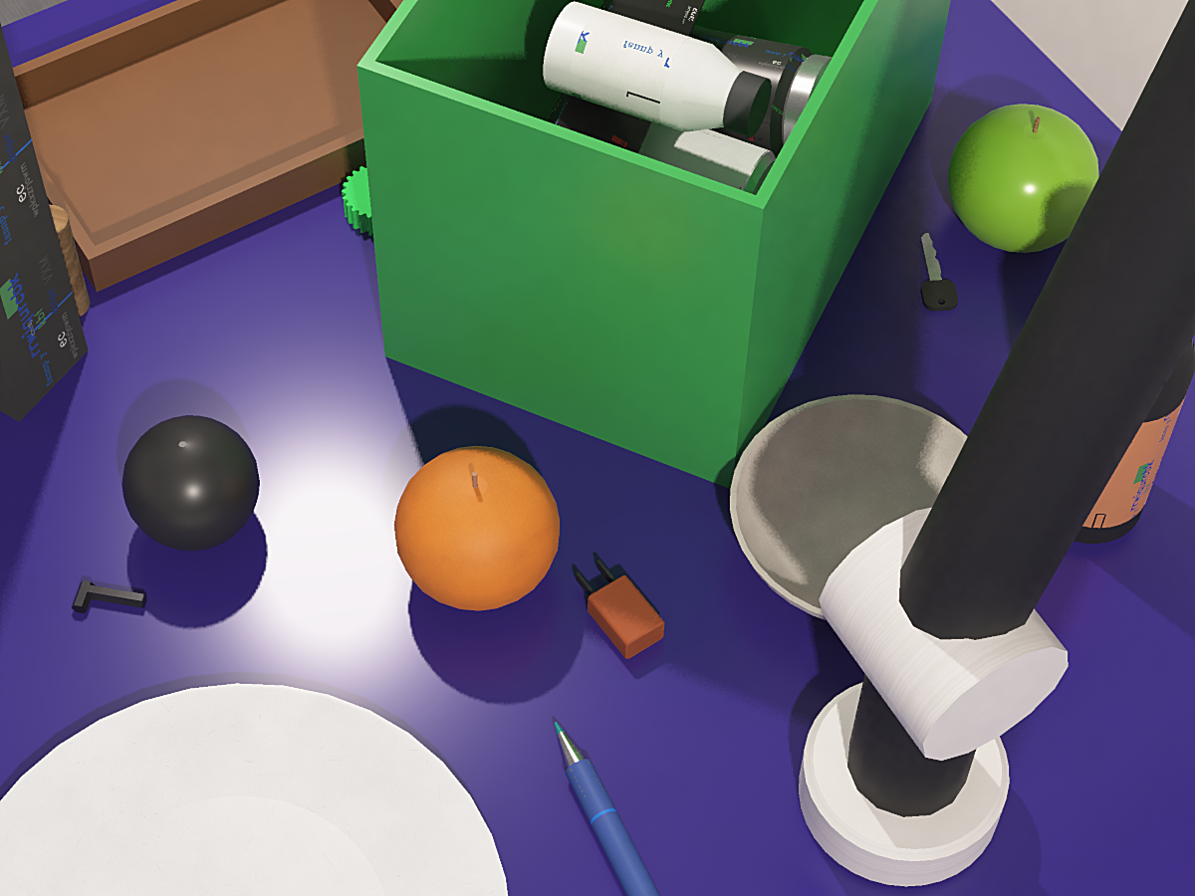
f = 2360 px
* **depth at the hex key located at (105,595) (cm):** 115.9
* **the bottle located at (651,73) depth estimate (cm):** 115.7
* **camera-to-plug located at (622,613) distance (cm):** 114.7
* **the spot at pixel (899,871) depth (from camera) (cm):** 106.8
* **Euclidean the spot at pixel (277,407)–the bottle located at (651,73) (cm):** 26.5
* **the spot at pixel (351,400) range from camera (cm):** 123.7
* **line length the plug located at (622,613) to the hex key located at (105,595) (cm):** 25.5
